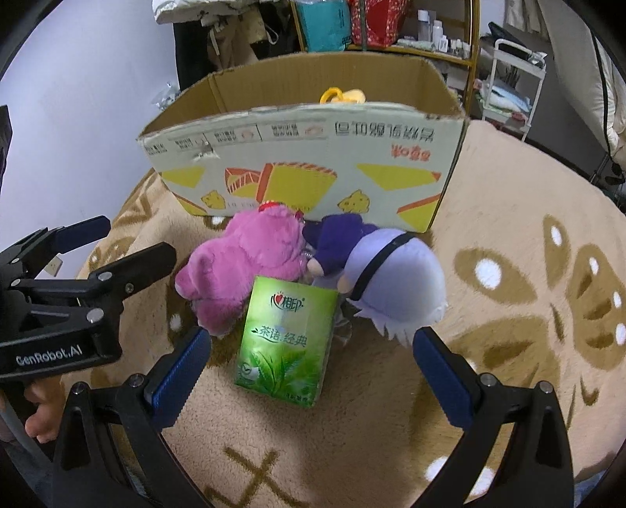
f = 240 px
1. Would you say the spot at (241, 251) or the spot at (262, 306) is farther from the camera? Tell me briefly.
The spot at (241, 251) is the farther one.
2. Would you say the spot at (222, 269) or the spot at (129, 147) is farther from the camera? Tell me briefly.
The spot at (129, 147) is more distant.
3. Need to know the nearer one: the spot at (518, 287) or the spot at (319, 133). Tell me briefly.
Pretty sure it's the spot at (319, 133).
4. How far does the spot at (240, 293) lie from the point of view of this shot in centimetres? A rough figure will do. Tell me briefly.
Roughly 17cm.
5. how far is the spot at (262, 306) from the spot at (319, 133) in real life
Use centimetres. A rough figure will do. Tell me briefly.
approx 11cm
